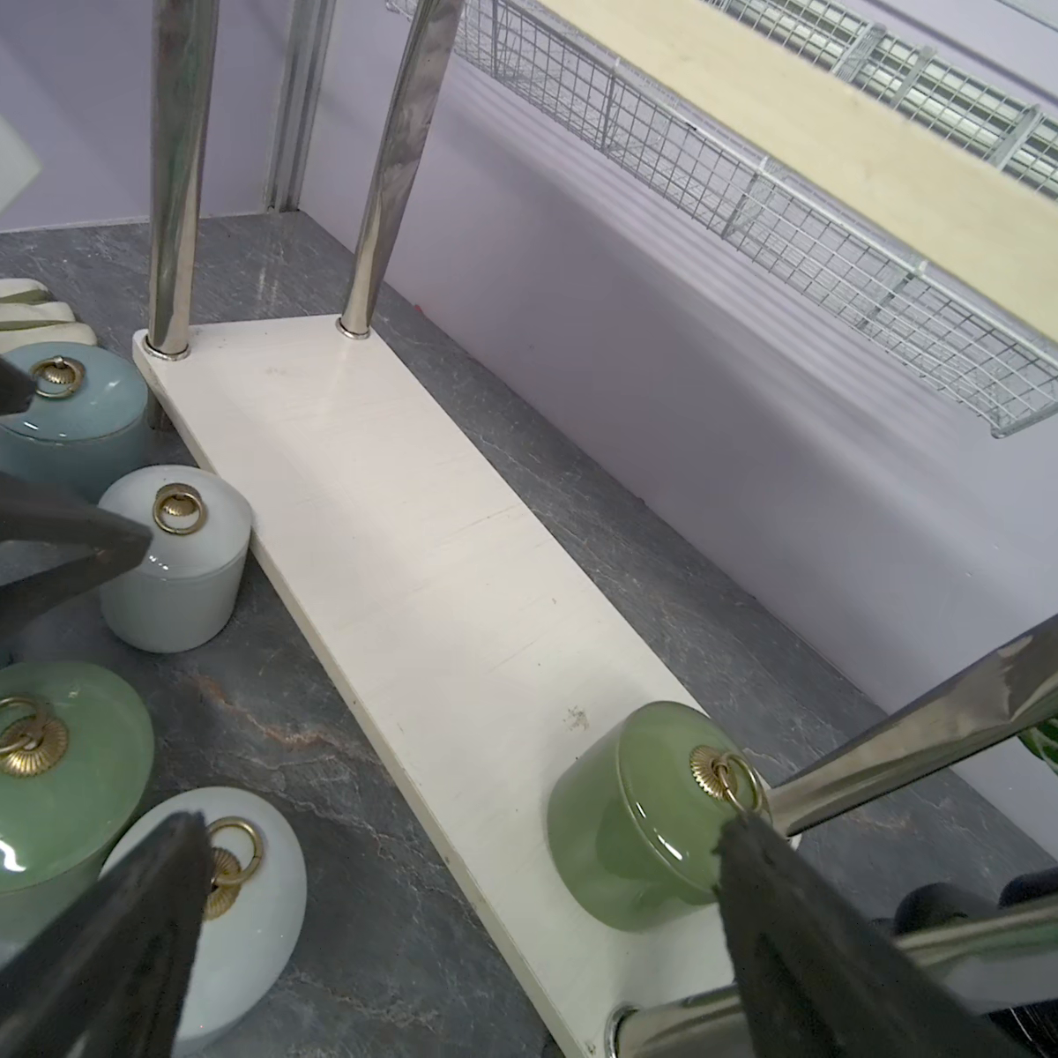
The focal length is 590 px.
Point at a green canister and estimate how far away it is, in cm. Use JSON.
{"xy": [642, 802], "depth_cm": 24.6}
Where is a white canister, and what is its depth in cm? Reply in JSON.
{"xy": [166, 604], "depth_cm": 30.7}
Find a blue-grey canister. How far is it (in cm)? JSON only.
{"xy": [72, 443], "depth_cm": 30.8}
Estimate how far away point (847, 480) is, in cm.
54.1
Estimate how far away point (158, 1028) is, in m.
0.083
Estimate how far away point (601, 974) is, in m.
0.268
